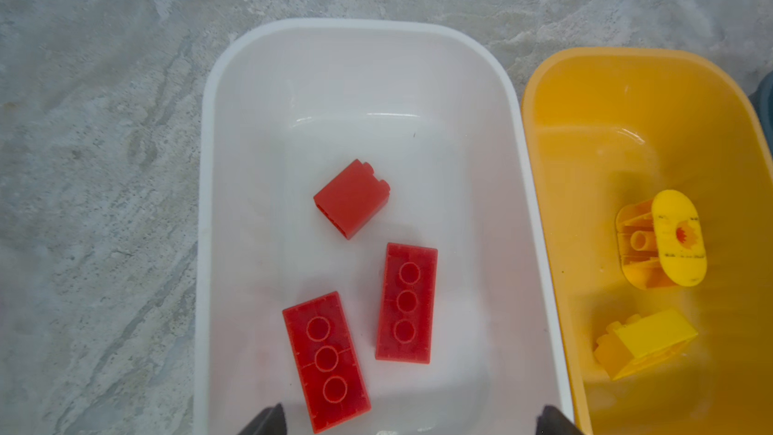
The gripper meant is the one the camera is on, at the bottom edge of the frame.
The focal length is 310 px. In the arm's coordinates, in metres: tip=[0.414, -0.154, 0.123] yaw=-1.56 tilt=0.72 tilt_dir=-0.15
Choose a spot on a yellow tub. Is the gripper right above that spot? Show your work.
Yellow tub: pixel (727, 427)
Where the gripper would land: (384, 376)
Error right in the picture ~ 0.223 m
Error up in the picture ~ -0.033 m
Picture right, in the arm's axes = (cos(yaw), sin(yaw)) = (cos(-1.56), sin(-1.56)) = (0.011, -1.000)
Picture up, in the arm's axes = (-sin(yaw), cos(yaw)) = (1.000, 0.011)
Move = error right * picture right + error up * picture up = 0.223 * (0.011, -1.000) + (-0.033) * (1.000, 0.011) = (-0.031, -0.223) m
Goal = tip + move = (0.414, -0.154) + (-0.031, -0.223) = (0.383, -0.377) m
Distance to move = sqrt((-0.031)**2 + (-0.223)**2) = 0.225 m
Lined up (within 0.02 m)? 0.225 >= 0.02, so no
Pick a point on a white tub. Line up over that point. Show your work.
White tub: pixel (326, 93)
Where the gripper would land: (384, 376)
Error right in the picture ~ -0.041 m
Error up in the picture ~ 0.168 m
Picture right, in the arm's axes = (cos(yaw), sin(yaw)) = (cos(-1.56), sin(-1.56)) = (0.011, -1.000)
Picture up, in the arm's axes = (-sin(yaw), cos(yaw)) = (1.000, 0.011)
Move = error right * picture right + error up * picture up = -0.041 * (0.011, -1.000) + 0.168 * (1.000, 0.011) = (0.168, 0.043) m
Goal = tip + move = (0.414, -0.154) + (0.168, 0.043) = (0.582, -0.111) m
Distance to move = sqrt(0.168**2 + 0.043**2) = 0.173 m
Already lined up (within 0.02 m)? 0.173 >= 0.02, so no
